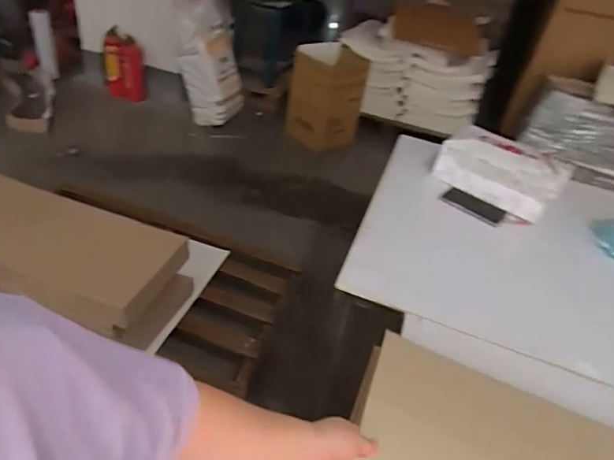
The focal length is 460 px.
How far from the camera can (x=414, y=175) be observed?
128.8 cm

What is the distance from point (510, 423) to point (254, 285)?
122.5 centimetres

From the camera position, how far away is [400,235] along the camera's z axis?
1278 millimetres

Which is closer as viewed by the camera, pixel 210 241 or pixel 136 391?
pixel 136 391

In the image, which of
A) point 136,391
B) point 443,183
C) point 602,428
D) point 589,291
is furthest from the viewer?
point 443,183

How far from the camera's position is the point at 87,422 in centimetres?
28.7

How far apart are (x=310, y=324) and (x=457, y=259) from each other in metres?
0.662

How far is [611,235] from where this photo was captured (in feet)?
3.832

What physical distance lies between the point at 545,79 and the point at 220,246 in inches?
78.25

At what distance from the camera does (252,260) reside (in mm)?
1920

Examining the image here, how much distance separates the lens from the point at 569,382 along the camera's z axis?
0.853 m

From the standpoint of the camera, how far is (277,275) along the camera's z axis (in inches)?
75.61

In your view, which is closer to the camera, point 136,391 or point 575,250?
point 136,391

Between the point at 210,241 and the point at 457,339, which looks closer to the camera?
the point at 457,339

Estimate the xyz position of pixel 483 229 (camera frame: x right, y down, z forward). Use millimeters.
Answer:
(460, -1, 1228)

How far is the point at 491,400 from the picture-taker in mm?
714

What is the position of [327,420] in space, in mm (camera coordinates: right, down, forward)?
(25, 241, 579)

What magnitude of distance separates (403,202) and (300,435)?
2.824 feet

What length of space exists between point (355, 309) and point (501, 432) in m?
0.988

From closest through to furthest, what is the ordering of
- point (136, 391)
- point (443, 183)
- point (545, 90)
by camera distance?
point (136, 391) < point (443, 183) < point (545, 90)

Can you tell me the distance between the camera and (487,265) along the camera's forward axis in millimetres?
1242

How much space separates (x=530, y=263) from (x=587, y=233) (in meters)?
0.145

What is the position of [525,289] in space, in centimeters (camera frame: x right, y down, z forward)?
(56.0, 15.4, 121.6)
